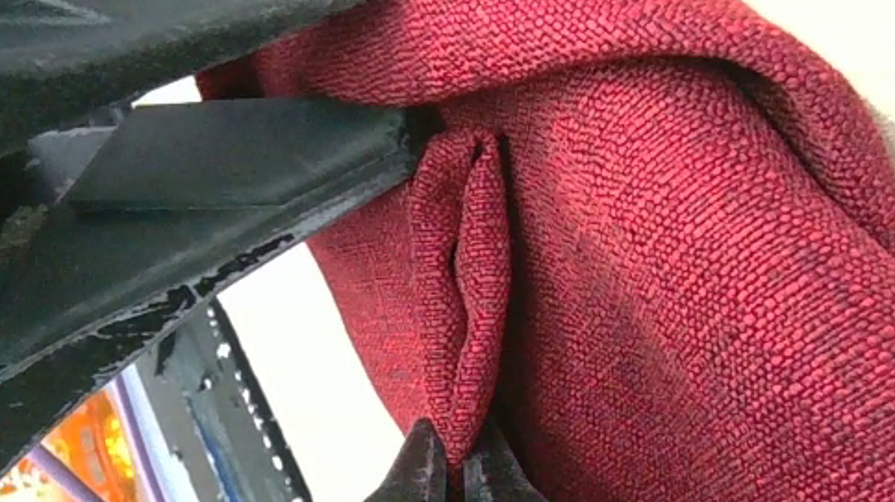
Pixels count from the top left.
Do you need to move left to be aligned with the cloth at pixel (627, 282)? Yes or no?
No.
